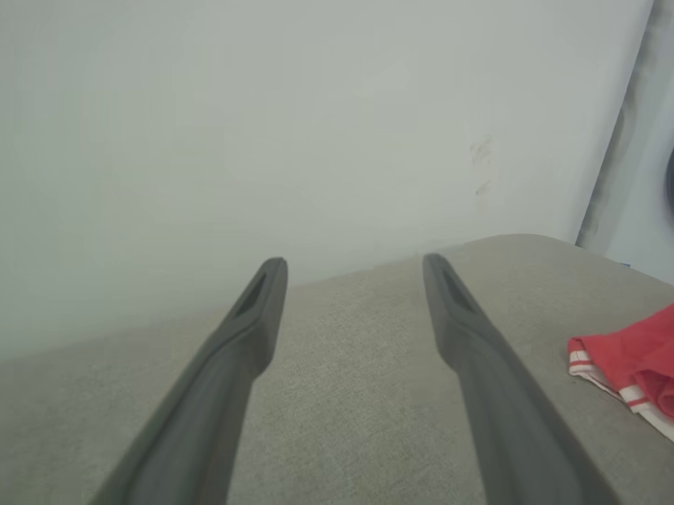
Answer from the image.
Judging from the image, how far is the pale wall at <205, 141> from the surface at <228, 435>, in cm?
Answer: Estimated: 45.4 centimeters.
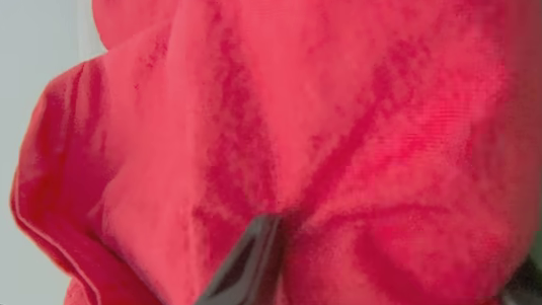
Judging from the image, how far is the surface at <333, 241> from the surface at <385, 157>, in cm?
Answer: Estimated: 2.0 centimeters.
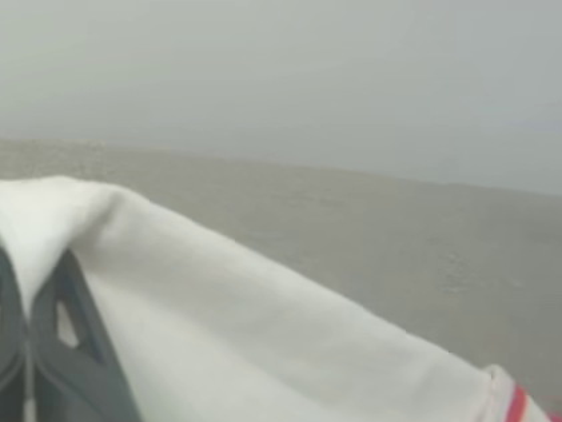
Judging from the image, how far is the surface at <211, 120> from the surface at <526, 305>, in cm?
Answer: Estimated: 34.1 centimeters.
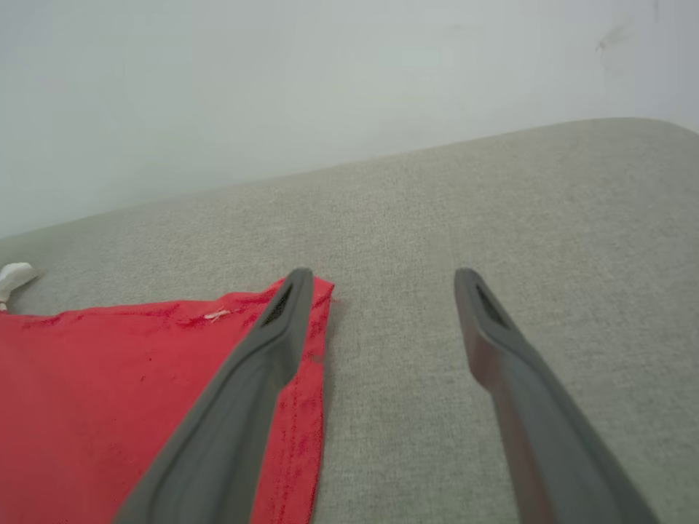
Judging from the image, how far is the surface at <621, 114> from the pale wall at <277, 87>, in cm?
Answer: Estimated: 50.9 centimeters.
